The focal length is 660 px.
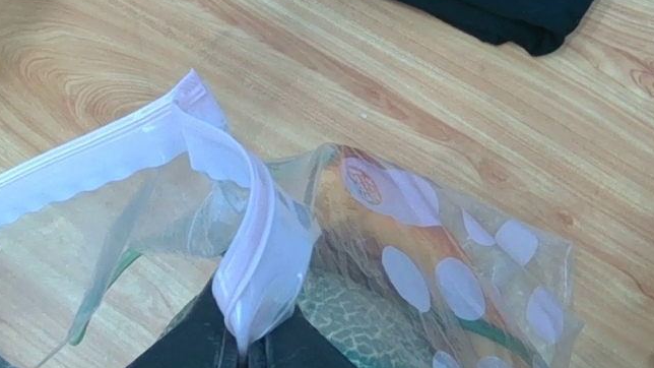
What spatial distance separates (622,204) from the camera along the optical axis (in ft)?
1.33

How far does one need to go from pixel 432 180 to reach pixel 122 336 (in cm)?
21.2

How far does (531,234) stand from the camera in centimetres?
39.6

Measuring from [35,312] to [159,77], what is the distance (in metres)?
0.17

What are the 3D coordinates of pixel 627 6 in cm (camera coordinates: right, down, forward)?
(18.1, -10.8, 42.6)

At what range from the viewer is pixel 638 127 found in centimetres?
41.3

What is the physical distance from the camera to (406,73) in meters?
0.42

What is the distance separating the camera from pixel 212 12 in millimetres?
425

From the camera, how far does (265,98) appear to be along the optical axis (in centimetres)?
41.5

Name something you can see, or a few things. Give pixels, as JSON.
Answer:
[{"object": "zip-top bag", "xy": [435, 283]}]

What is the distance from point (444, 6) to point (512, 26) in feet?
0.14

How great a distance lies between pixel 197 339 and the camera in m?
0.10

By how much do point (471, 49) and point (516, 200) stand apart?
9.7 centimetres

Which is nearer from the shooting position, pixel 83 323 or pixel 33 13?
pixel 83 323

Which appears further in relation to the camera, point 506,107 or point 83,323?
point 506,107

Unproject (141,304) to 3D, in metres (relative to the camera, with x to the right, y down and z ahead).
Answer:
(-0.115, 0.074, 0.392)

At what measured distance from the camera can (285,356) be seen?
0.301 feet

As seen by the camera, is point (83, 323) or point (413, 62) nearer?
point (83, 323)
